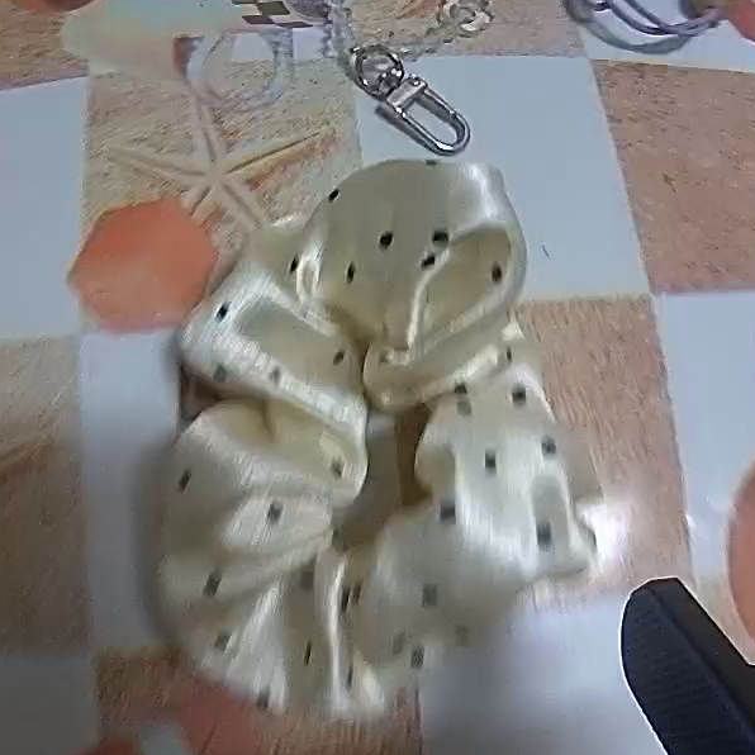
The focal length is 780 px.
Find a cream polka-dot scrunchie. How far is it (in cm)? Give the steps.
Pixel: (362, 317)
Edge pixels: (167, 497), (543, 392)
Size in pixels = √((543 − 167)² + (497 − 392)²) = 390 px
True size ≈ 6.7 cm
Depth = focal length × true size / size in pixels = 780 × 6.7 / 390 = 13.4 cm
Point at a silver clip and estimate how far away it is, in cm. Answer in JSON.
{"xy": [406, 99], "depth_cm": 17.7}
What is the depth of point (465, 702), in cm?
14.2
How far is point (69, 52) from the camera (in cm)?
17.9
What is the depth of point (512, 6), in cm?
18.6
